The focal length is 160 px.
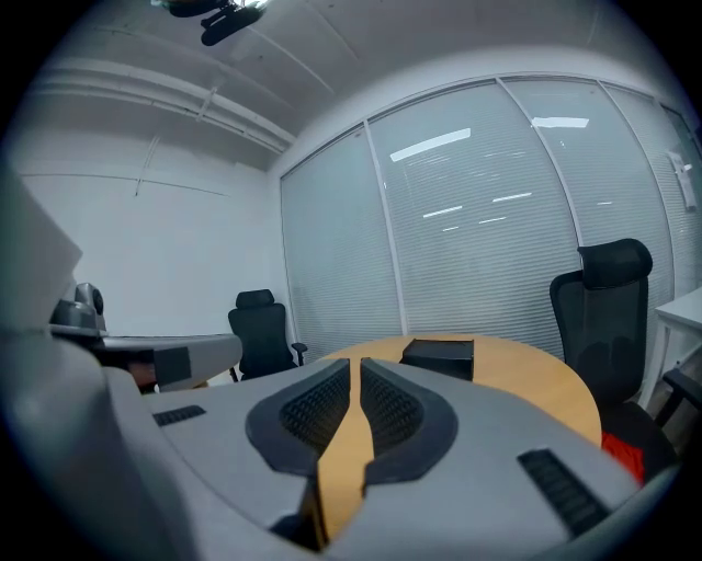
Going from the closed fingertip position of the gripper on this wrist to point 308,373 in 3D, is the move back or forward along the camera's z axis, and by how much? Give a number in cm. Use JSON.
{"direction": "back", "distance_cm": 2.2}

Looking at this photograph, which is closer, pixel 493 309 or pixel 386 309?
pixel 493 309

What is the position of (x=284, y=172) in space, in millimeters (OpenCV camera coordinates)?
(-748, -1170, 1533)

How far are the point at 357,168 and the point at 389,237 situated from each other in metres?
0.62

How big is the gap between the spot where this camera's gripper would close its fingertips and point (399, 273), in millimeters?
923

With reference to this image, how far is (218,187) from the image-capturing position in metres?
1.27

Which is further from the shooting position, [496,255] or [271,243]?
[271,243]

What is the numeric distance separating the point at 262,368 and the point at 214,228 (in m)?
1.36

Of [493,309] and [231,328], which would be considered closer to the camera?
[493,309]

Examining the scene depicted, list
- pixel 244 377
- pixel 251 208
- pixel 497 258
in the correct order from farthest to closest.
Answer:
pixel 251 208 → pixel 244 377 → pixel 497 258

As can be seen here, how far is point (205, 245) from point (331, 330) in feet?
4.45

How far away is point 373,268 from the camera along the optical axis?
1.07 m

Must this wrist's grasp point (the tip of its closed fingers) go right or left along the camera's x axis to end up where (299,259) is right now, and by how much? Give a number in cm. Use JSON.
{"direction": "left", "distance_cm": 48.0}

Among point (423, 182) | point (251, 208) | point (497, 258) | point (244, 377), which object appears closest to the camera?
point (497, 258)

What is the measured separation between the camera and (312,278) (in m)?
1.38

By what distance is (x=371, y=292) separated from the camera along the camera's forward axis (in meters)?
1.09

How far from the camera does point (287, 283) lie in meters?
1.55

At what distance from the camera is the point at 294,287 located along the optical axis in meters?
1.51

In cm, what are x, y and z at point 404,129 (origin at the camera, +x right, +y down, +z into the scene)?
(35.2, -105.4, 89.4)

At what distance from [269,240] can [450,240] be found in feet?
5.49

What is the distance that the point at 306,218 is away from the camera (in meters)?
1.39

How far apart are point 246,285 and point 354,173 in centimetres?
138.6

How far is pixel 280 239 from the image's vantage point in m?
1.58

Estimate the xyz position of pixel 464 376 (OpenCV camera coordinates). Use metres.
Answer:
(0.344, 0.299, 0.417)

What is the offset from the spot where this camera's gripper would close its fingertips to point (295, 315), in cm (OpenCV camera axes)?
(-55.4, 28.1, 142.3)

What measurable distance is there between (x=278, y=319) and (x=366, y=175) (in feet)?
4.64

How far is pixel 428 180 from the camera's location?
85.6 centimetres
